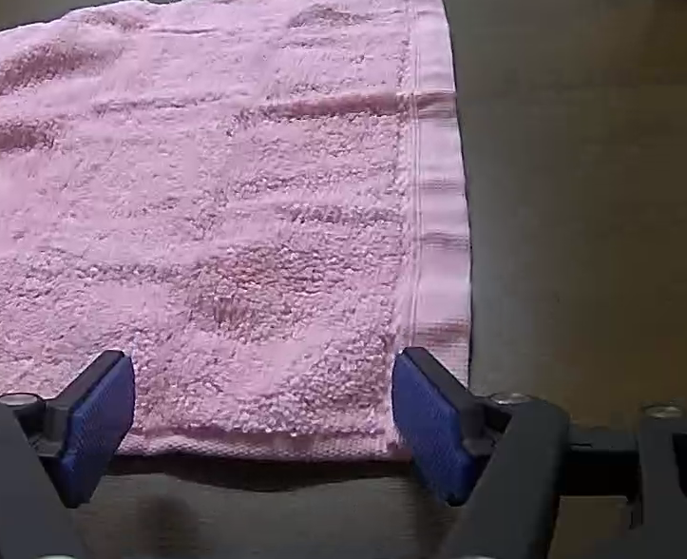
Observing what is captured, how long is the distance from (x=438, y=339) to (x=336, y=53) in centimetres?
17.8

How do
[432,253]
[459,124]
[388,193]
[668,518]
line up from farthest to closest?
[459,124] > [388,193] > [432,253] > [668,518]

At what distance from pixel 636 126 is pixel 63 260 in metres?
0.21

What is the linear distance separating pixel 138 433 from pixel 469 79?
203 millimetres

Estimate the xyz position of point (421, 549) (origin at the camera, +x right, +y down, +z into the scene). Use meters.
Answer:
(0.017, 0.057, 0.140)

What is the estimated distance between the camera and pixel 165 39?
349 mm

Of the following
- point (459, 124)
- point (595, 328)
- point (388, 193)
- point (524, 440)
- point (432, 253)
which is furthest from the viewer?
point (459, 124)

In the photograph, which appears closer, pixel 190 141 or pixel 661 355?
pixel 661 355

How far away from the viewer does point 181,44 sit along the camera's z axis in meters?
0.34

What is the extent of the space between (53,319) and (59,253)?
0.106ft

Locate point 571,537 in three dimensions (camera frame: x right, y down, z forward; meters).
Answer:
(0.044, 0.050, 0.125)

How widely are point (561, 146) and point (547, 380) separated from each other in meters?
0.11

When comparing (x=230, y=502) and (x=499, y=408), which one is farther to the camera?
(x=230, y=502)

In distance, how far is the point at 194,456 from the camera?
16.4 cm

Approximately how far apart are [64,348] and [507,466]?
14.4 cm

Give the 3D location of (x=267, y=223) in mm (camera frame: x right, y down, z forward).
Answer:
(-24, -17, 219)

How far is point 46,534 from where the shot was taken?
63 millimetres

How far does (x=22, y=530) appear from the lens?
2.50 inches

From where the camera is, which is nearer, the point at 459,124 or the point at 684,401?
the point at 684,401

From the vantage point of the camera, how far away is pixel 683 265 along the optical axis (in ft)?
0.63

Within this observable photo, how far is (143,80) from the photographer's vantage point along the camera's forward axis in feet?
1.03

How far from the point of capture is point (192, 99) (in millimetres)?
290

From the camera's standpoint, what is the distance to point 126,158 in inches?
10.25
